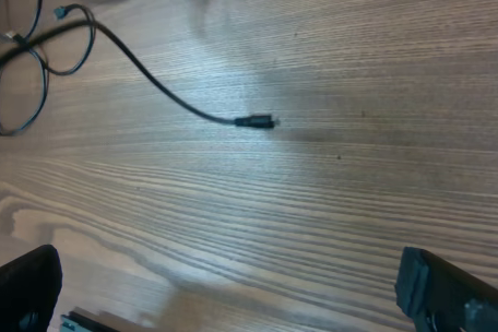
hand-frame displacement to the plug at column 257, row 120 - Right 2.2 cm, then down 8.1 cm, then forward 30.0 cm.
